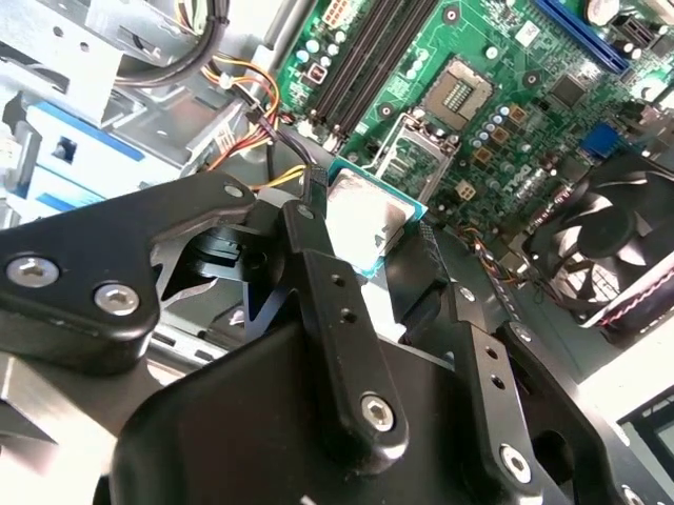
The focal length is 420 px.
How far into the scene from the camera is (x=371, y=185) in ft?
0.474

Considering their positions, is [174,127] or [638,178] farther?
[638,178]

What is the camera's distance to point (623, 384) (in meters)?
0.491

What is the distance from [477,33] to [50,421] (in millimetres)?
314

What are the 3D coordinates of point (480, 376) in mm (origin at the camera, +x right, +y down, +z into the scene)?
(31, 27, 87)

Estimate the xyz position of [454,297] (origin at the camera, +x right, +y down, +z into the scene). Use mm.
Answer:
(34, 13, 118)

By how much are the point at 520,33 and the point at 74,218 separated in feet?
1.001

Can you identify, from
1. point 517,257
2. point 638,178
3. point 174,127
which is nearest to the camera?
point 174,127

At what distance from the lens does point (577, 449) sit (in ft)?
0.304

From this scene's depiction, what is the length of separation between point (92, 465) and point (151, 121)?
7.09 inches

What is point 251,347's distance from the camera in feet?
0.246

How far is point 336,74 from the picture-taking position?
0.292 meters

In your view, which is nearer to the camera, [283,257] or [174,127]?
[283,257]

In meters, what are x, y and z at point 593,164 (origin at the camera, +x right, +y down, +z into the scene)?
(0.200, -0.067, 0.320)

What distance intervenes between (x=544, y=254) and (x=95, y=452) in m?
0.298

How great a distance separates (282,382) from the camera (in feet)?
0.231

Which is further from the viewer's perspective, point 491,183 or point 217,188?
point 491,183

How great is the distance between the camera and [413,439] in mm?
73

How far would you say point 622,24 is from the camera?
0.883 ft

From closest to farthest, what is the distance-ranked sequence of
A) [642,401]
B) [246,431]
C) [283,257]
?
[246,431] < [283,257] < [642,401]

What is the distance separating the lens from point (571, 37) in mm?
281

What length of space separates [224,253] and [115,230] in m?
0.032

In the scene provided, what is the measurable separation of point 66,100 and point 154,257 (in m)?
0.129
